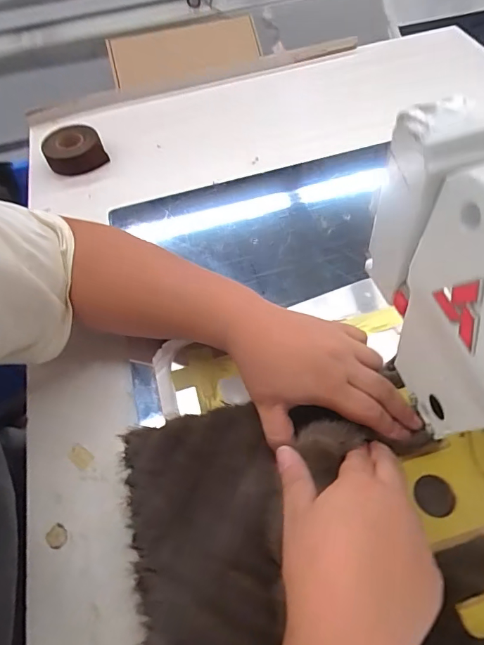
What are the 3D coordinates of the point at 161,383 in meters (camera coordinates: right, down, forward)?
(-0.081, 0.061, 0.435)

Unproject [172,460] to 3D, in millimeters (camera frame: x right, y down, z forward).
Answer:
(-59, 117, 368)

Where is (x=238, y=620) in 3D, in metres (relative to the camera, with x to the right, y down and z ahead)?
(-0.003, 0.207, 0.302)

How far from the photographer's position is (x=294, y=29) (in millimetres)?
1046

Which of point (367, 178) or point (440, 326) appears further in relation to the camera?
point (367, 178)

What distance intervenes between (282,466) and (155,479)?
0.363ft

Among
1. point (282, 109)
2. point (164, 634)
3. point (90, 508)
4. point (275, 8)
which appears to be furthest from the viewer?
point (275, 8)

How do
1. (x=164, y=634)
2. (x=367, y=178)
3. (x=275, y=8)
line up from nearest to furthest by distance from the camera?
(x=164, y=634), (x=367, y=178), (x=275, y=8)

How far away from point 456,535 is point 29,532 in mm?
354

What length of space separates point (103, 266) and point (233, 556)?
0.287 m

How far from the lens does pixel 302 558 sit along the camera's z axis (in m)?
0.250

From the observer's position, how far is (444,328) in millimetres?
233

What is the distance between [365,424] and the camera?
35.8 centimetres

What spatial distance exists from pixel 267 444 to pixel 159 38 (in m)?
0.936

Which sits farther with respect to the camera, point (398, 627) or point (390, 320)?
point (390, 320)

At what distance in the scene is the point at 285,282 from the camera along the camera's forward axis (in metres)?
0.495

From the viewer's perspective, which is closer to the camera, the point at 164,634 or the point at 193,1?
the point at 164,634

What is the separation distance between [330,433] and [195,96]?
2.185 feet

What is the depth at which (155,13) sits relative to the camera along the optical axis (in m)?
1.058

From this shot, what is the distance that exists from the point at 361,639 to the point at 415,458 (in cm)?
17.3

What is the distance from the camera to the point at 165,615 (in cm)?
31.6

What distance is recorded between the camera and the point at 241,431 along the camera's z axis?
38.3 centimetres

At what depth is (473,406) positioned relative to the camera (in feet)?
0.773
